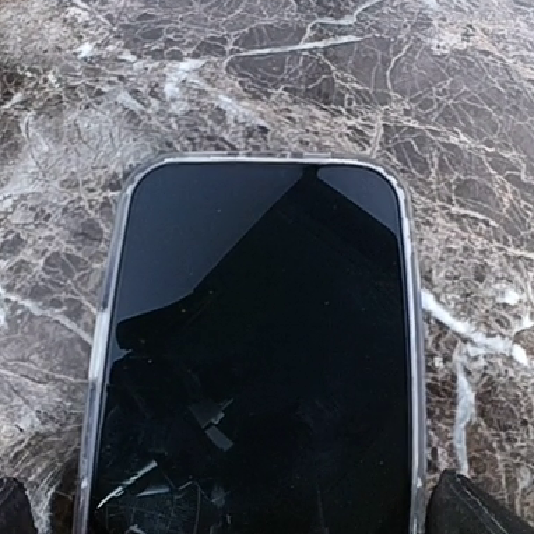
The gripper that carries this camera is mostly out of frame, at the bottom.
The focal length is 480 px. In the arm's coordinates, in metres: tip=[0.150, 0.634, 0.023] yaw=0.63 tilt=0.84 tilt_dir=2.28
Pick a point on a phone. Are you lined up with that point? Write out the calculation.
Phone: pixel (250, 473)
Where the gripper would land if lowered vertically: (231, 511)
Error right in the picture ≈ 0.004 m
Error up in the picture ≈ 0.008 m
Picture right, in the arm's axes = (cos(yaw), sin(yaw)) = (cos(0.63), sin(0.63)) = (0.808, 0.589)
Picture up, in the arm's axes = (-sin(yaw), cos(yaw)) = (-0.589, 0.808)
Move = error right × picture right + error up × picture up = 0.004 × (0.808, 0.589) + 0.008 × (-0.589, 0.808) = (-0.001, 0.009) m
Target = tip + move = (0.150, 0.634) + (-0.001, 0.009) = (0.149, 0.643) m
Length of the move = √((-0.001)² + 0.009²) = 0.009 m
Lined up (within 0.02 m)? 0.009 < 0.02, so yes
